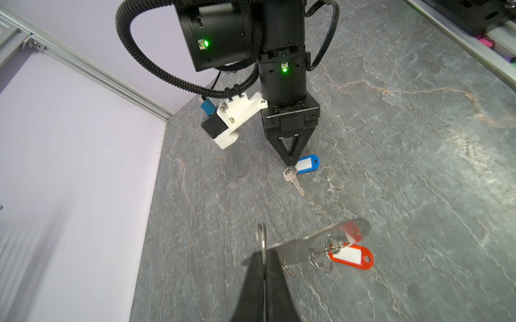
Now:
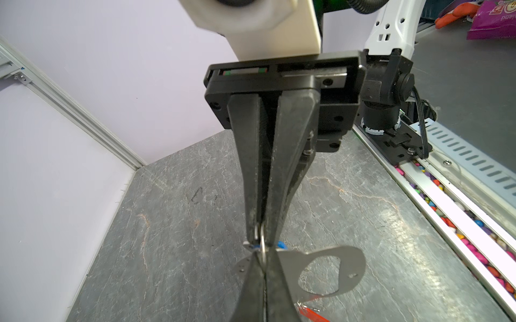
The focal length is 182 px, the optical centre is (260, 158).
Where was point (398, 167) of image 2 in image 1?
[484, 36]
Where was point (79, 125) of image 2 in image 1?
[103, 85]
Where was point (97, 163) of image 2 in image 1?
[131, 119]
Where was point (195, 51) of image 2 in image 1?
out of view
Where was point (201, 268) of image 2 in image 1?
[232, 198]
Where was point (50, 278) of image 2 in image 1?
[124, 214]
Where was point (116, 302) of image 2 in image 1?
[172, 228]
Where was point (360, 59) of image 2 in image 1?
moved
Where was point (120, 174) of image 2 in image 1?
[153, 126]
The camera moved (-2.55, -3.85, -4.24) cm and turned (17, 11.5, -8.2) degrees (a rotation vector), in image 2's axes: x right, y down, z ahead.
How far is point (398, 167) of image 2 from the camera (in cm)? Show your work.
Same point in image 1: (484, 36)
Lens distortion: small, but non-square pixels can throw off triangulation
Depth by eye ≈ 33.1 cm
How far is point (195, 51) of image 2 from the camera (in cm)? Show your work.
Same point in image 1: out of view, so can't triangulate
Depth by eye ≈ 52.3 cm
